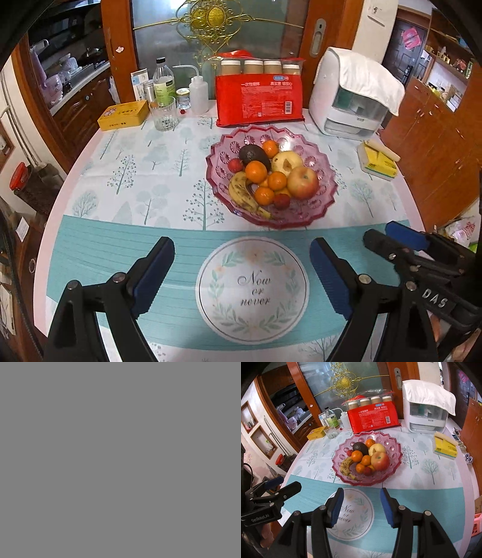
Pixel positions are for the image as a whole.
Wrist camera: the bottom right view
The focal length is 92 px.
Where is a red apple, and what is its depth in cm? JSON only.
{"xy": [380, 460], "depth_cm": 30.1}
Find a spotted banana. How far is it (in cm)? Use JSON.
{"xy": [345, 465], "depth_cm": 33.7}
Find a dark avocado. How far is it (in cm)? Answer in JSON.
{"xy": [360, 447], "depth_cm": 38.9}
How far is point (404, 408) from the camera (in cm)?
41.5
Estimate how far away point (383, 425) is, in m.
0.489
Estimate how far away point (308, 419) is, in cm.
137.6
